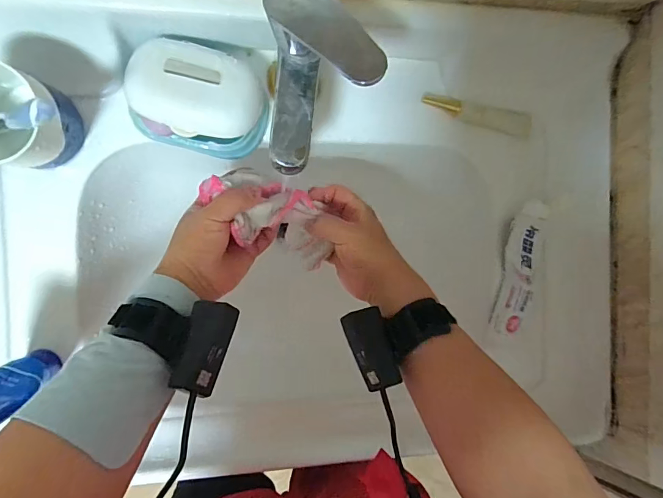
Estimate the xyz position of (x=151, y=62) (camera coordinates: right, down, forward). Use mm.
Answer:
(-164, -170, 385)

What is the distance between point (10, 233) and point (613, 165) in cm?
65.8

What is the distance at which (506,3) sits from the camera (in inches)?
16.85

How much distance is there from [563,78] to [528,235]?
7.27 inches

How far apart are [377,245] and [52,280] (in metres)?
0.337

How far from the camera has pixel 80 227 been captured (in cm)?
44.6

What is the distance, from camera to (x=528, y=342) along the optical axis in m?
0.529

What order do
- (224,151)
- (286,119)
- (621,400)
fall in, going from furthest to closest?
(621,400) → (224,151) → (286,119)

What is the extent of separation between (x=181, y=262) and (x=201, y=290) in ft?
0.097

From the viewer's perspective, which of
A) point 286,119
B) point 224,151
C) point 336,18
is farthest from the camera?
point 224,151

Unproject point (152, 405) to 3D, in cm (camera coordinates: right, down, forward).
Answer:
(-13.3, 11.7, 31.6)

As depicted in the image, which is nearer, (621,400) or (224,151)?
(224,151)

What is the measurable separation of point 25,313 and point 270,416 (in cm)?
30.4

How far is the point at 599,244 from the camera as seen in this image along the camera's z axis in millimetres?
485

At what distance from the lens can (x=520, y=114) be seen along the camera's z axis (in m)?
0.491

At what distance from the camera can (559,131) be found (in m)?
0.502

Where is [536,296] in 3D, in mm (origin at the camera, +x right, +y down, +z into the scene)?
(258, 60, 525)

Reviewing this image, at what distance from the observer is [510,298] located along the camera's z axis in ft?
1.632

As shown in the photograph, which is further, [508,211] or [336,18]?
[508,211]

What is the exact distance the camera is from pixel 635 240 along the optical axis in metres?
0.457

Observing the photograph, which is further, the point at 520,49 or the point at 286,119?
the point at 520,49

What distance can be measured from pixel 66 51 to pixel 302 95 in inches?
9.88

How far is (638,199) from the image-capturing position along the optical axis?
17.79 inches
